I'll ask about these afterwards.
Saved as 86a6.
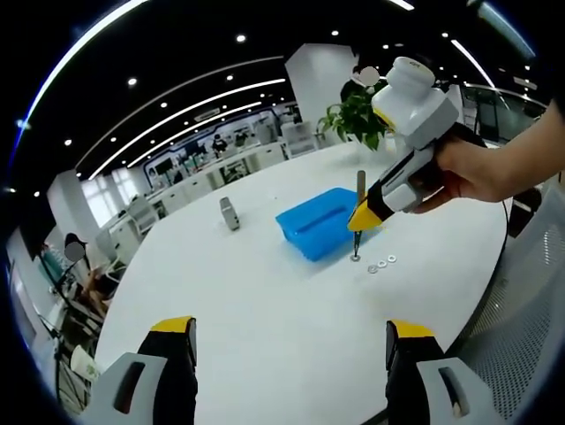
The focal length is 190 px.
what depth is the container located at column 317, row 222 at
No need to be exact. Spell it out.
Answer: Four hundred seven millimetres
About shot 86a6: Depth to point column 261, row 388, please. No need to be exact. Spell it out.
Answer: One hundred fifty-four millimetres
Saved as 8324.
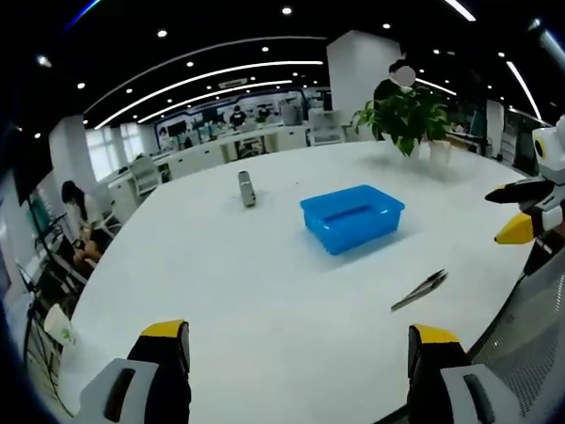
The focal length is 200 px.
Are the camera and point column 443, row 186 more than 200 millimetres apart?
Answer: Yes
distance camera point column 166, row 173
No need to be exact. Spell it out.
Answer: Two thousand five hundred ninety-three millimetres
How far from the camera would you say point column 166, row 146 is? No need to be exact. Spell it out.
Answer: Four thousand nine hundred sixty-eight millimetres
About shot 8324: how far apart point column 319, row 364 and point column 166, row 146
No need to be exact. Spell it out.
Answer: Six thousand three hundred fifty-one millimetres
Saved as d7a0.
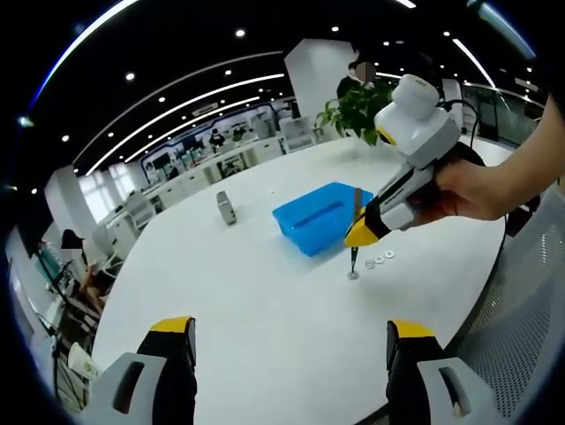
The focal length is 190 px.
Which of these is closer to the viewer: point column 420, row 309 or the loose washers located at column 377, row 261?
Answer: Point column 420, row 309
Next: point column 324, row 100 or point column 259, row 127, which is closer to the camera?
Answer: Point column 324, row 100
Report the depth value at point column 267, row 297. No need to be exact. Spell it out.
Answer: Two hundred sixty-three millimetres
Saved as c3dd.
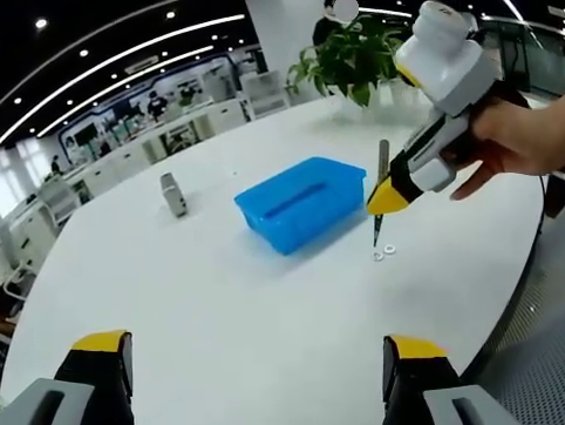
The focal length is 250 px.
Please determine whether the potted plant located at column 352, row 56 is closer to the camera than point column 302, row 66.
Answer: Yes
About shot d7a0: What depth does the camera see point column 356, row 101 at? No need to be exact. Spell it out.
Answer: Five hundred forty-three millimetres
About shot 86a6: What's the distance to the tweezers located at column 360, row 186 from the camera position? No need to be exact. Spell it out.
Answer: Two hundred millimetres
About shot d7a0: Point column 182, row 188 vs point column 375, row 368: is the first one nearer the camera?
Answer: No
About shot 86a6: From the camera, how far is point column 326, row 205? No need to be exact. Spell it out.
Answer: Four hundred nineteen millimetres
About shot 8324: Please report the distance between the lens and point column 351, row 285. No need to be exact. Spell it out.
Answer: Two hundred forty-nine millimetres
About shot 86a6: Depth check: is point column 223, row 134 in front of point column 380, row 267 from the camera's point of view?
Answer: No
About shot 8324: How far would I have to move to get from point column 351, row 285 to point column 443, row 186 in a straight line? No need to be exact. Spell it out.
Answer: Five hundred twenty millimetres
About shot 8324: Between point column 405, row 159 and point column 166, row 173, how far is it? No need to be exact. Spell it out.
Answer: Two thousand nine hundred sixty-four millimetres
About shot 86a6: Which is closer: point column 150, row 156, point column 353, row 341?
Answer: Point column 353, row 341
